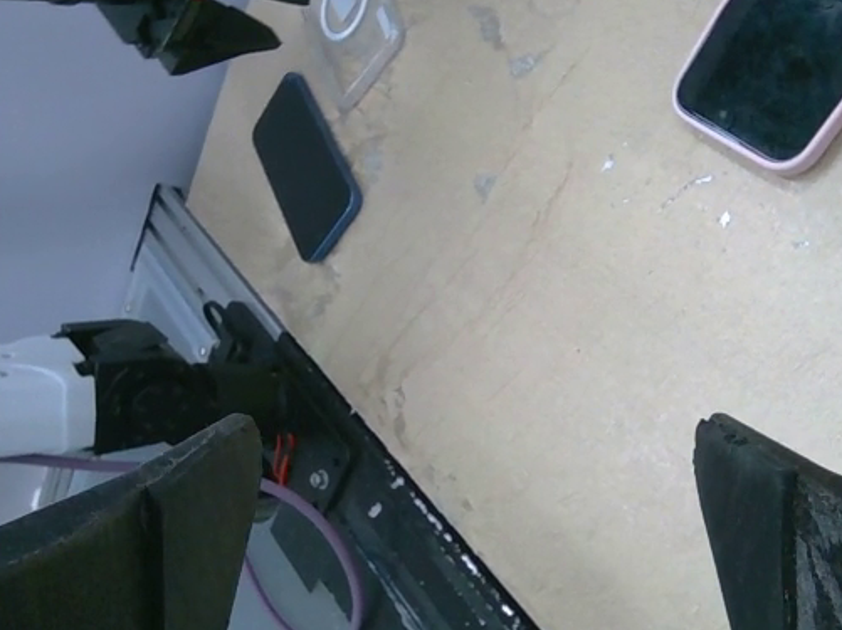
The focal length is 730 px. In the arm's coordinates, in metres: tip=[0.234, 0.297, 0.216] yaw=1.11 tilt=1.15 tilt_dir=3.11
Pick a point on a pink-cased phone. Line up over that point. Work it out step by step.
Pink-cased phone: at (782, 165)
Going straight down, the gripper lands at: (824, 419)
Gap right in the image ≈ -0.006 m
Gap up in the image ≈ 0.103 m
Image right, in the arm's axes = (cos(yaw), sin(yaw)) = (cos(1.11), sin(1.11)) = (0.445, 0.896)
Image up, in the arm's axes = (-sin(yaw), cos(yaw)) = (-0.896, 0.445)
Move = gap right × image right + gap up × image up = -0.006 × (0.445, 0.896) + 0.103 × (-0.896, 0.445) = (-0.095, 0.040) m
New position = tip + move = (0.234, 0.297) + (-0.095, 0.040) = (0.139, 0.337) m
Length of the move = √((-0.095)² + 0.040²) = 0.103 m
Lined up before the move (within 0.02 m)? 0.103 ≥ 0.02, so no
